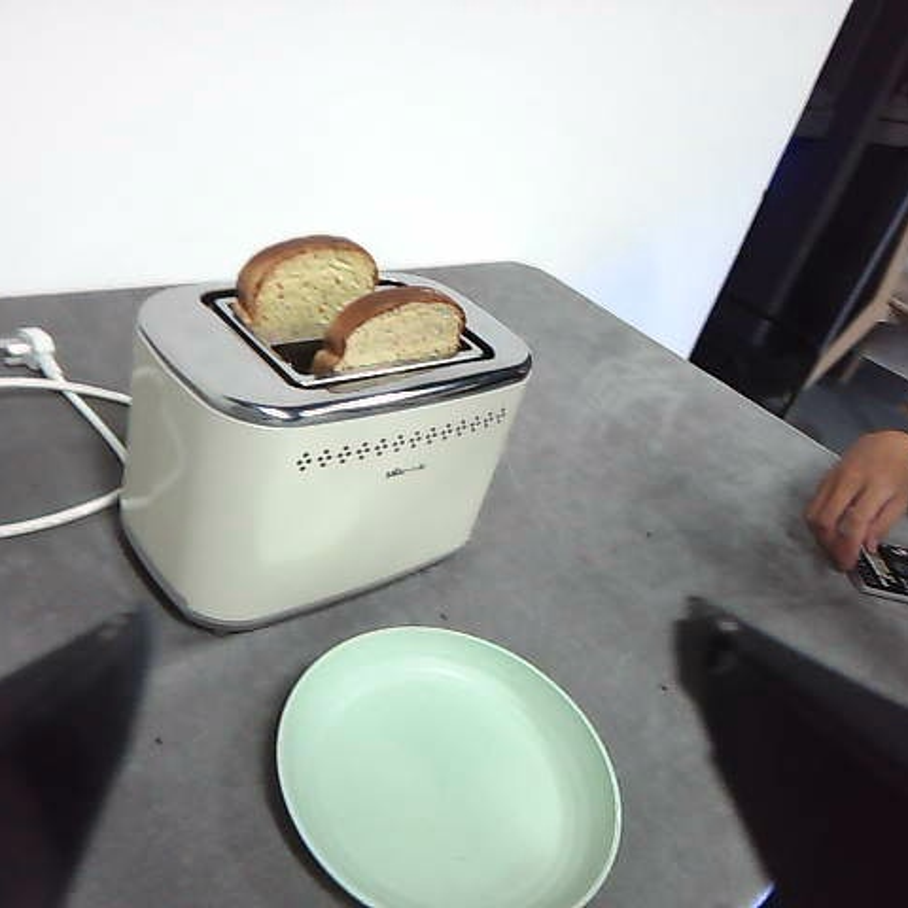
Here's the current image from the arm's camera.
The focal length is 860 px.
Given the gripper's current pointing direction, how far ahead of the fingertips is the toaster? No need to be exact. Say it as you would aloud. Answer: Thirty-three centimetres.
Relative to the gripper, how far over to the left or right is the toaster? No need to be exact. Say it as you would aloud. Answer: Six centimetres left.
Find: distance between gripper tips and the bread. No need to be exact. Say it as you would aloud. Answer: Forty-four centimetres.
